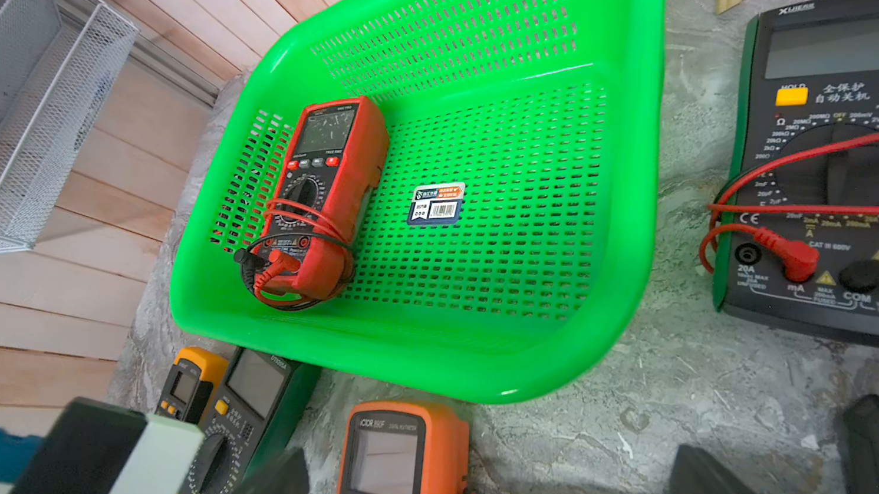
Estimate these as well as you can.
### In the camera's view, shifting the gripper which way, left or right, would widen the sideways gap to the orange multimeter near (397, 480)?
Right

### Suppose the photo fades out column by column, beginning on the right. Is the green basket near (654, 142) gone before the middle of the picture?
Yes

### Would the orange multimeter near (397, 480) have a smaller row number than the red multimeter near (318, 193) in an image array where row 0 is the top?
No

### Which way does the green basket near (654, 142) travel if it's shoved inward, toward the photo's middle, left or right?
Left

